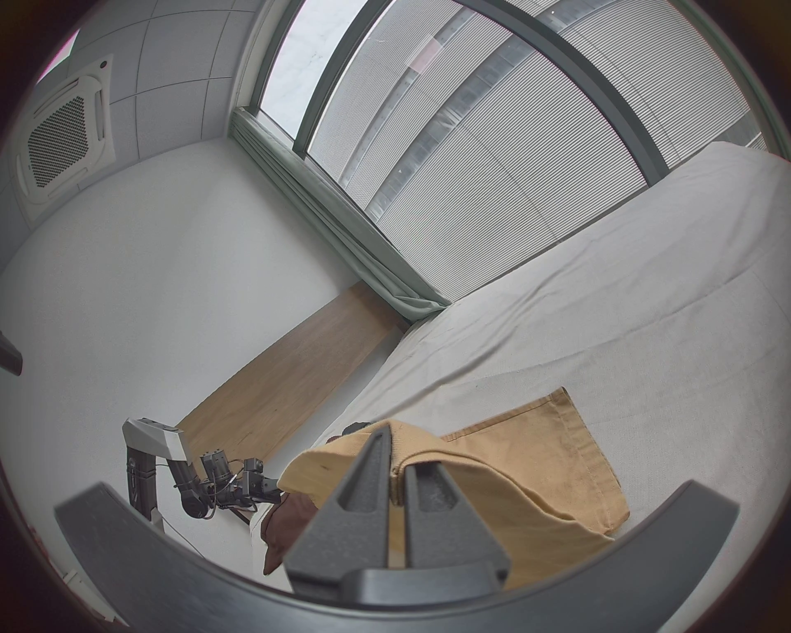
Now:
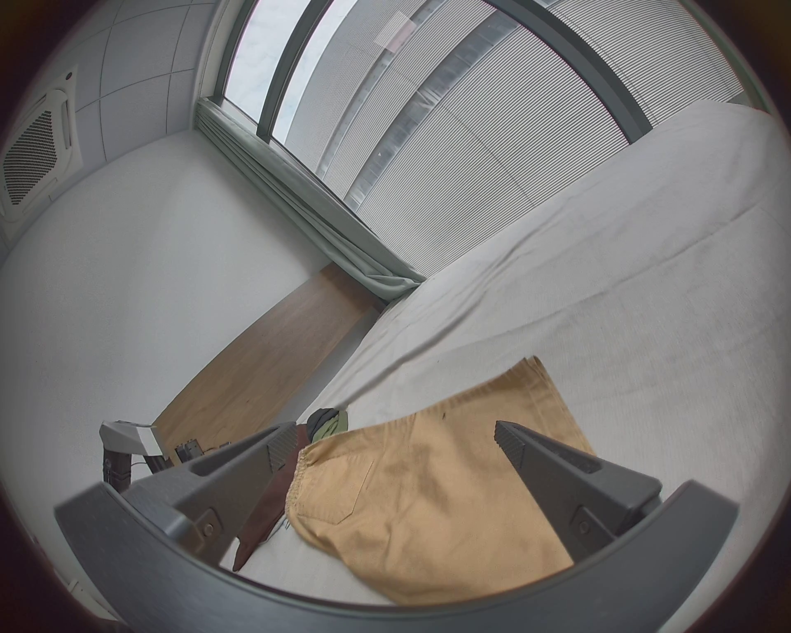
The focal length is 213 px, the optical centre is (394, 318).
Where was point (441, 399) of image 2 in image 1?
[482, 418]
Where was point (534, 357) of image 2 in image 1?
[562, 388]
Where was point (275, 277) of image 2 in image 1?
[307, 291]
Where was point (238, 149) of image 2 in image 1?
[273, 162]
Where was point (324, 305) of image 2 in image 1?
[352, 321]
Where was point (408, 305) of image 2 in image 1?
[434, 328]
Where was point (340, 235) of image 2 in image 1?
[371, 256]
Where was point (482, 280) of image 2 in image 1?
[511, 314]
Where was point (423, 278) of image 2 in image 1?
[448, 302]
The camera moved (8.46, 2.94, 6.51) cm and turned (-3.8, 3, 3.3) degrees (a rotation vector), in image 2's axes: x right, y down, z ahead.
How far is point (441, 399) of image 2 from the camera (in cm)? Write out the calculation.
Match in image 1: (482, 418)
Lens distortion: too large to triangulate
Depth ~ 31.6 cm
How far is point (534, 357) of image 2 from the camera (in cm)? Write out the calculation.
Match in image 1: (562, 388)
Lens distortion: too large to triangulate
Depth ~ 21.9 cm
